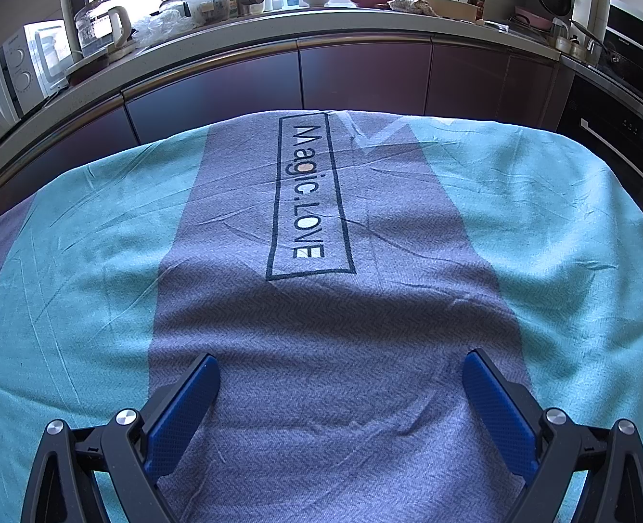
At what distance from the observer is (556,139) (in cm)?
21.6

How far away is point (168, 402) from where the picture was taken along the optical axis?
2.91 inches

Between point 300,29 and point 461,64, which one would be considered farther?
point 461,64

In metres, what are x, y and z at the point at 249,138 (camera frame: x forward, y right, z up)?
(0.211, -0.057, 0.096)

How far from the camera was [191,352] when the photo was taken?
114 millimetres

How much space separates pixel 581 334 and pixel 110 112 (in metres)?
0.65

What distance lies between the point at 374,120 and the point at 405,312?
0.556 ft

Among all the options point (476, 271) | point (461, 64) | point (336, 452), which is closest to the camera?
point (336, 452)

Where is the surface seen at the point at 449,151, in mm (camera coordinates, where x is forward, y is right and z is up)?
(194, 94, 83)

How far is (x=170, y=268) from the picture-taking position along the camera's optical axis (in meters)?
0.14

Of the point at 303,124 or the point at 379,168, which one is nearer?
the point at 379,168

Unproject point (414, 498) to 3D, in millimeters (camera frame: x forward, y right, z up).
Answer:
(70, 29, -77)

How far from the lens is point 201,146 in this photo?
0.21m

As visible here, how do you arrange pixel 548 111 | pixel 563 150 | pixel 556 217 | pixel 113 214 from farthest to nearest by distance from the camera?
pixel 548 111 > pixel 563 150 > pixel 113 214 > pixel 556 217

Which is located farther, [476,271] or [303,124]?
[303,124]

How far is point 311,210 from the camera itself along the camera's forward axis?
0.531ft

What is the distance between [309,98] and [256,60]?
139 mm

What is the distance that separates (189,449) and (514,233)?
193 mm

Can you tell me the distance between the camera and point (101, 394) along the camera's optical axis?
102 millimetres

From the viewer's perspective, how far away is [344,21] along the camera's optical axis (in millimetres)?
435

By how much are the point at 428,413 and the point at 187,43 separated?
0.57 meters

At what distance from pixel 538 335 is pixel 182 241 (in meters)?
0.19

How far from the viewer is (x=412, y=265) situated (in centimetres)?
12.9
